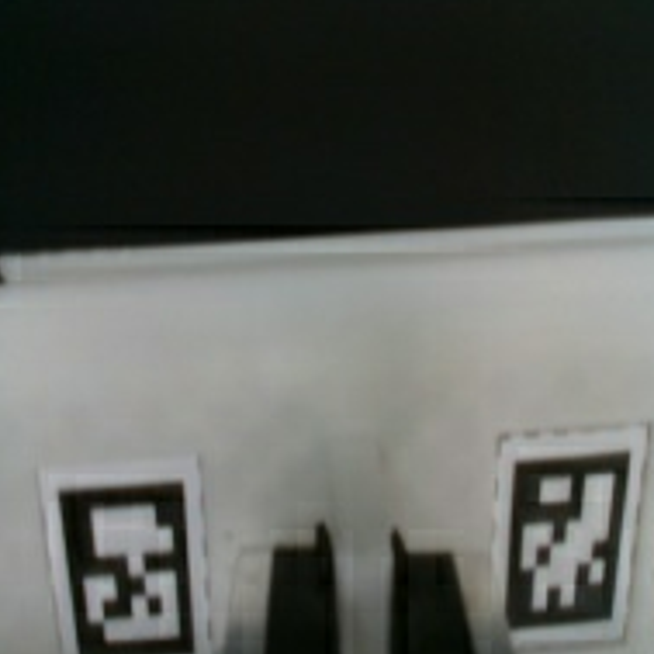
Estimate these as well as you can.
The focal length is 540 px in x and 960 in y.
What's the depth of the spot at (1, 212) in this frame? 6.3 inches
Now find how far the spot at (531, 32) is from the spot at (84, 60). 4.4 inches
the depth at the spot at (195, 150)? 5.7 inches
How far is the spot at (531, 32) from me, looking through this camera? 4.9 inches
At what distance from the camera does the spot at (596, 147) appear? 5.0 inches
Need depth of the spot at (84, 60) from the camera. 5.7 inches
